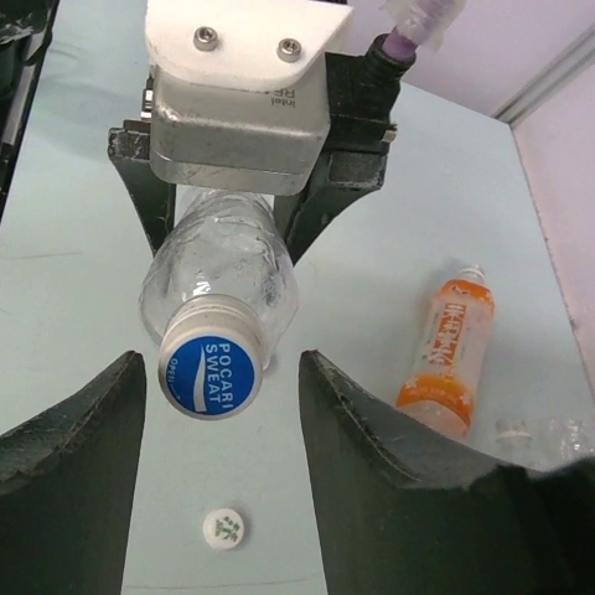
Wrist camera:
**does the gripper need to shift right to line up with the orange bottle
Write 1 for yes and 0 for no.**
1

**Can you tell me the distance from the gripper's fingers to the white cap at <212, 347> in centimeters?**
0.5 centimetres

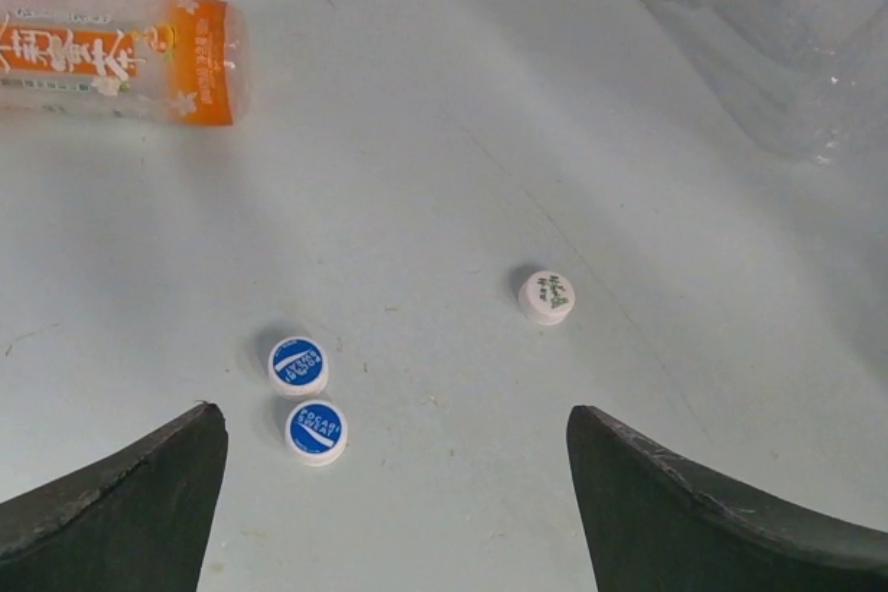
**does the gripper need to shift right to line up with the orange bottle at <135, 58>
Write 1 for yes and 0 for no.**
0

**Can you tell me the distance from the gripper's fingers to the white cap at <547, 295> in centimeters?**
21.8 centimetres

